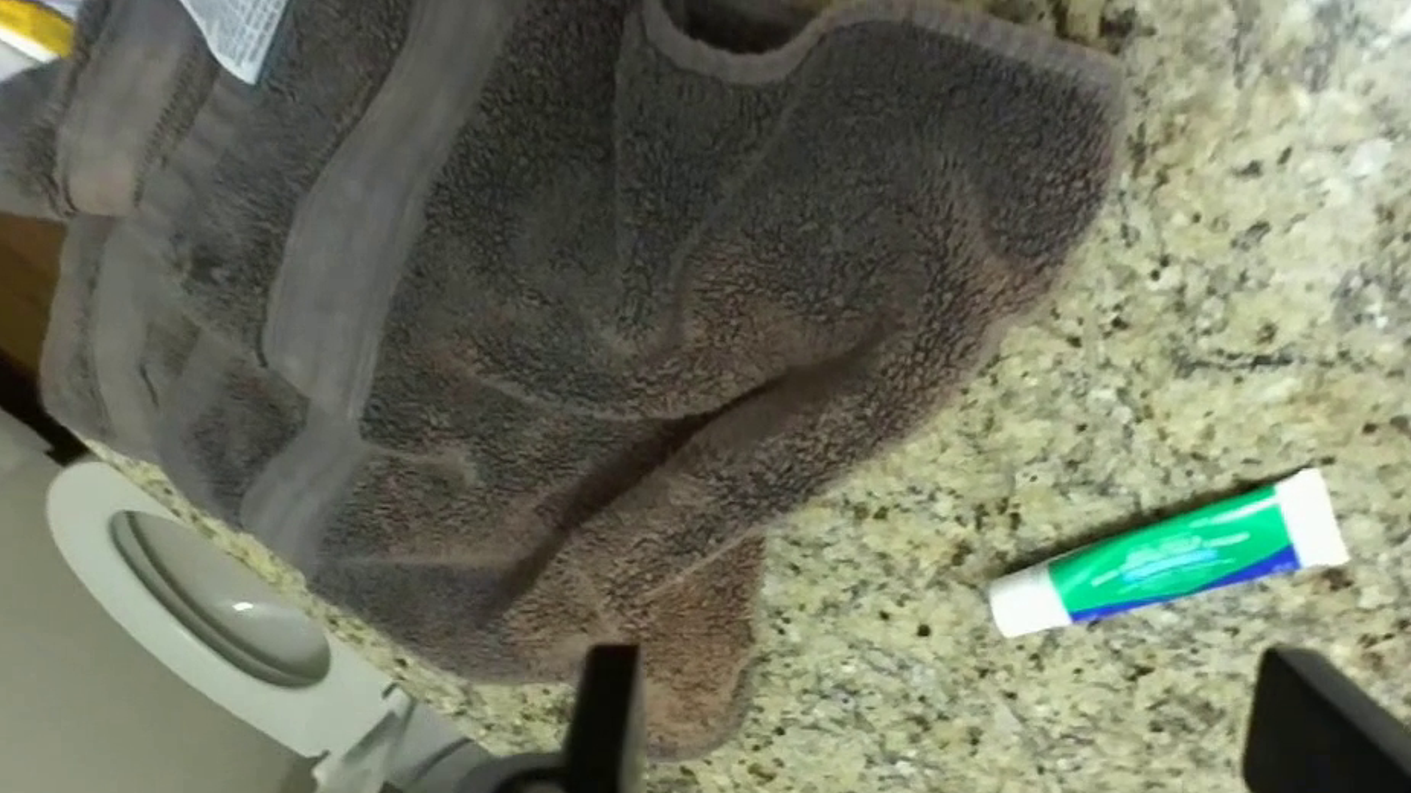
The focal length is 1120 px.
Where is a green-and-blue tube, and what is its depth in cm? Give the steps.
Pixel: (1172, 557)
Endpoints: (994, 620), (1334, 512)
Span in pixels = sqrt((1334 - 994)^2 + (620 - 512)^2) = 357 px
Real span: about 12.0 cm
Distance from the camera = focal length * real span / span in pixels = 1120 * 12.0 / 357 = 37.6 cm
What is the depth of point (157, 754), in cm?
142.0
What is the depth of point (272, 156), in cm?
37.5
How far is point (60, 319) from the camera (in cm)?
52.2
